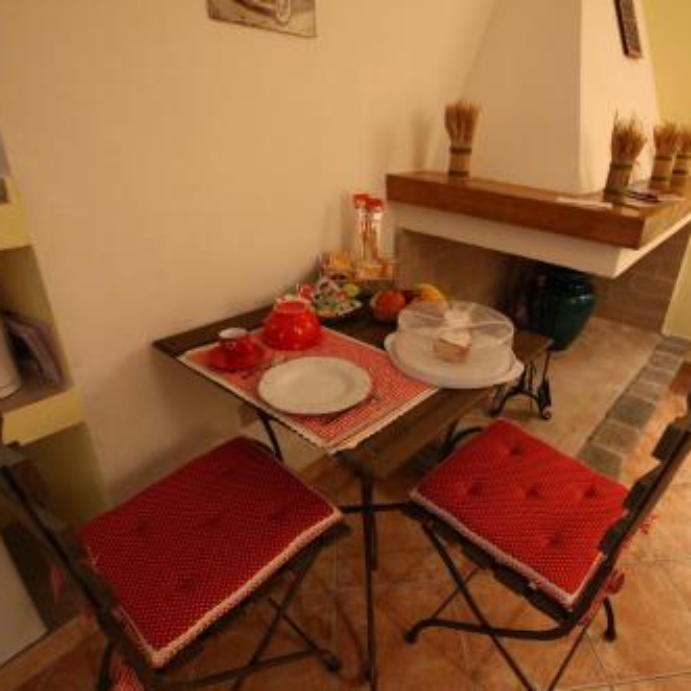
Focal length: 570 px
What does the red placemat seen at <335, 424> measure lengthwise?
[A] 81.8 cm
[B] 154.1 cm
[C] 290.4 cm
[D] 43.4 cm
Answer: D
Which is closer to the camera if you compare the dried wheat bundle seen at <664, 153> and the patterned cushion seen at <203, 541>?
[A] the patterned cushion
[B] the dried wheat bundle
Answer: A
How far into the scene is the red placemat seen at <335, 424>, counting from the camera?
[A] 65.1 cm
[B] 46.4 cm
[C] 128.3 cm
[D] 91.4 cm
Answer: D
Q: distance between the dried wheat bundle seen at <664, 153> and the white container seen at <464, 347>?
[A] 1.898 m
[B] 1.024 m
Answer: B
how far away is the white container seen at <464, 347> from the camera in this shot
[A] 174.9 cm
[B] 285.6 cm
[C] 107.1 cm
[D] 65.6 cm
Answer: C
